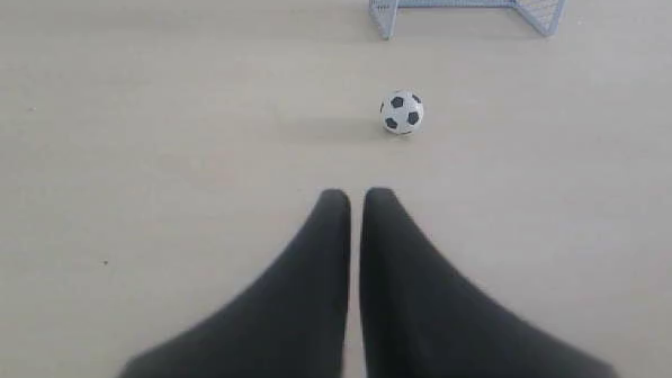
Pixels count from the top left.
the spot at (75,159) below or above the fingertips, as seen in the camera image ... above
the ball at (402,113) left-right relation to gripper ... right
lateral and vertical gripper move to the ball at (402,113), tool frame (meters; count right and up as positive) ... 0.033, -0.084
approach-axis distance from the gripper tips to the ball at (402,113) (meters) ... 0.302
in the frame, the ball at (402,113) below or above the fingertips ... above
